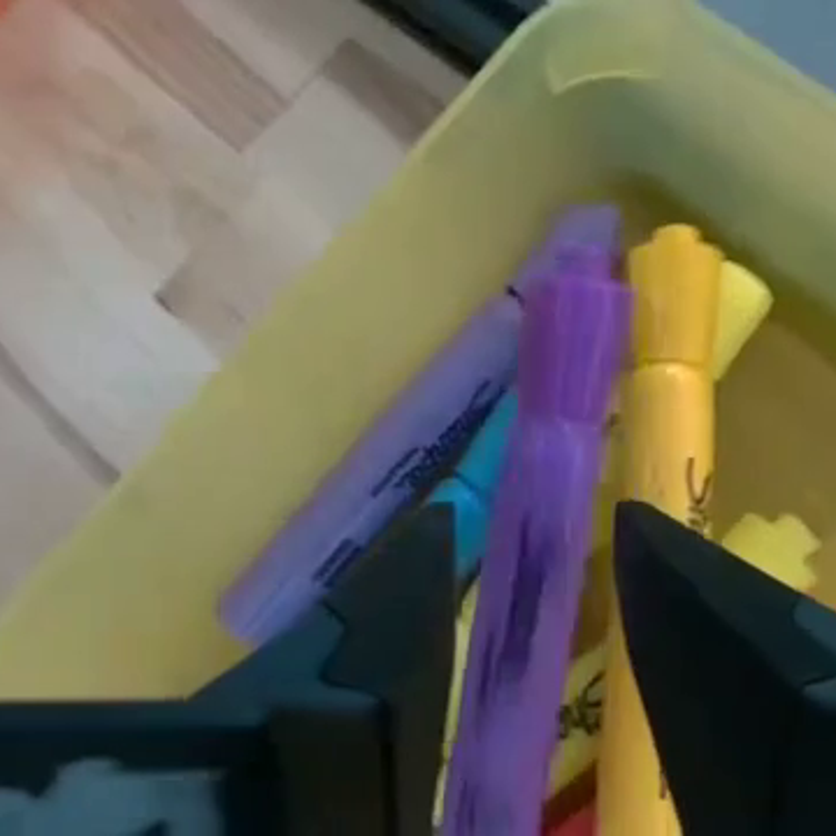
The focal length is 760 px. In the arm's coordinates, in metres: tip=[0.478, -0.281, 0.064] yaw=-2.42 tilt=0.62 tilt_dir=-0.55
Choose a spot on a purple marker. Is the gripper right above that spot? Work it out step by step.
Purple marker: at (537, 535)
Spot straight below the gripper: (562, 547)
Offset right in the image ≈ -0.004 m
Offset up in the image ≈ 0.002 m
Image right, in the arm's axes = (cos(yaw), sin(yaw)) = (cos(-2.42), sin(-2.42)) = (-0.751, -0.661)
Image up, in the arm's axes = (-sin(yaw), cos(yaw)) = (0.661, -0.751)
Move = offset right · image right + offset up · image up = -0.004 · (-0.751, -0.661) + 0.002 · (0.661, -0.751) = (0.004, 0.001) m
Target = tip + move = (0.478, -0.281) + (0.004, 0.001) = (0.482, -0.280) m
Length of the move = √(0.004² + 0.001²) = 0.004 m
Lined up (within 0.02 m)? 0.004 < 0.02, so yes
